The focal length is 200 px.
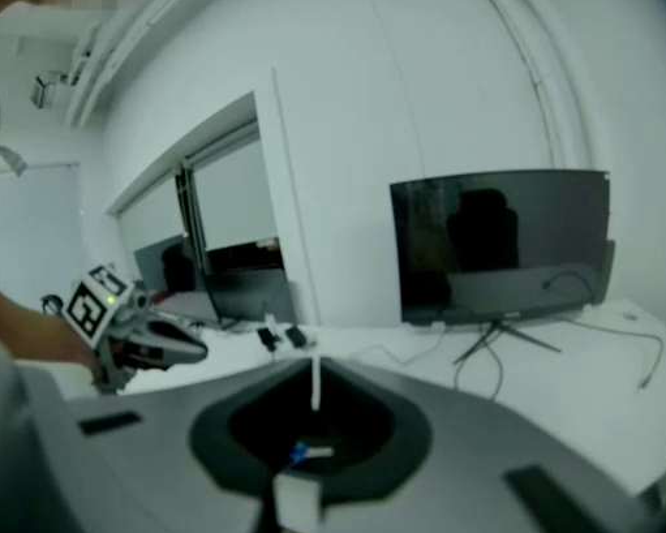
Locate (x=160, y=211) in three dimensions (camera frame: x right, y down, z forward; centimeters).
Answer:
(-131.3, -42.2, 116.2)

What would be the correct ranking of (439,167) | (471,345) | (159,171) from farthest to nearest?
(159,171) > (439,167) > (471,345)

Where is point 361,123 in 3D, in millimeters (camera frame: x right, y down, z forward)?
(107, -495, 592)

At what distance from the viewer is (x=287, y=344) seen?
629mm

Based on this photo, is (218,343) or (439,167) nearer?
(439,167)

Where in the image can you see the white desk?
(571, 424)

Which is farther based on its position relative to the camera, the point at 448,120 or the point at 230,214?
the point at 230,214

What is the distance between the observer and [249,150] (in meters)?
0.891

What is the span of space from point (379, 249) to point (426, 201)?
12.08 inches

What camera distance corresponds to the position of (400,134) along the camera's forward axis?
22.59 inches

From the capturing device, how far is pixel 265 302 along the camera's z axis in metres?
0.734

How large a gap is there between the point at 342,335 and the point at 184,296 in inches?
25.74

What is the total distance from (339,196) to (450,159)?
39.8 cm

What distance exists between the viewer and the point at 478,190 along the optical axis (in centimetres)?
35.9

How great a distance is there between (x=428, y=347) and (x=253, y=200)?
100.8 centimetres

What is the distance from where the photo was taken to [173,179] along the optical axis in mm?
1045

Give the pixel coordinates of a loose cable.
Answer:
(648, 379)

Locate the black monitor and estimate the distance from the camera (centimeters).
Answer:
(499, 245), 38.3 centimeters

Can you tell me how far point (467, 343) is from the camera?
1.678ft

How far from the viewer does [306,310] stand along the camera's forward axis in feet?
2.681
